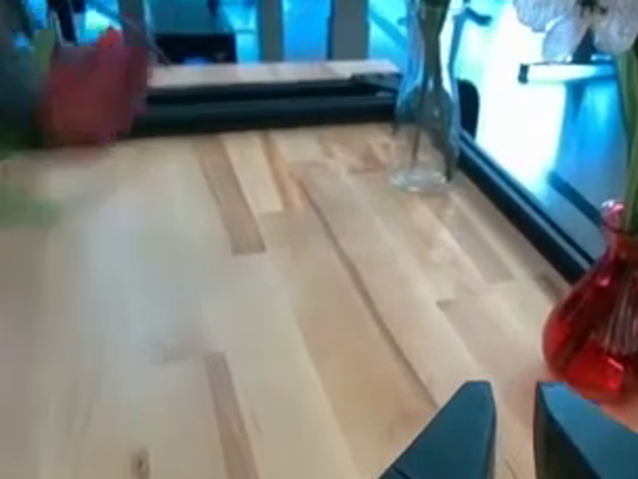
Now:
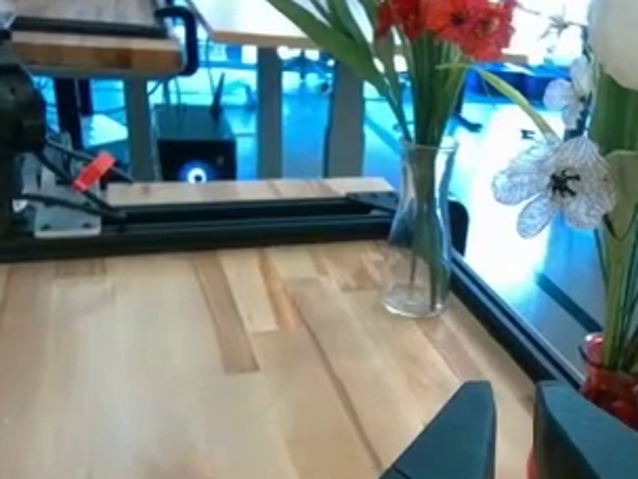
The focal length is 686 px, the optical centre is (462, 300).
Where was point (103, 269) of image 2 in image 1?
[103, 155]
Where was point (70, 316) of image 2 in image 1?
[71, 201]
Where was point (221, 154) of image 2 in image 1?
[221, 49]
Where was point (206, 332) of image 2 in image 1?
[211, 215]
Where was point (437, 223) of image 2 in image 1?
[445, 95]
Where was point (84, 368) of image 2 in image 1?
[89, 251]
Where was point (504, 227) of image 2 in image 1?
[515, 126]
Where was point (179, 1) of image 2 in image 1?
out of view
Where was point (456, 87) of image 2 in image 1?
out of view
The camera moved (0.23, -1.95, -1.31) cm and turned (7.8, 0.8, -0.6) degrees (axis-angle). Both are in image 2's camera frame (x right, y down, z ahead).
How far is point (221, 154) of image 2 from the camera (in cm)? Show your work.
Match in image 1: (221, 49)
Lens distortion: small
With the camera's turn undone = (221, 49) rotated by (-7.8, -0.8, 0.6) degrees = (222, 147)
Disparity in y = 147 - 154 = -7 px, too small to triangulate
Depth by eye: about 212.4 cm
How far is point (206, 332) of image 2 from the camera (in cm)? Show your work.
Match in image 1: (211, 215)
Lens distortion: small
With the camera's turn undone = (211, 215) rotated by (-7.8, -0.8, 0.6) degrees = (202, 306)
Disparity in y = 306 - 332 = -26 px
Pixels from centre = 306 - 300 = 6 px
Depth = (focal length * move down - pixels from centre * move ahead) / disparity = (686 * (-1.95) - 6 * (-1.31)) / (-26) = (-1337.7 - (-7.86)) / (-26) = -1329.84 / (-26) = 51.1 cm
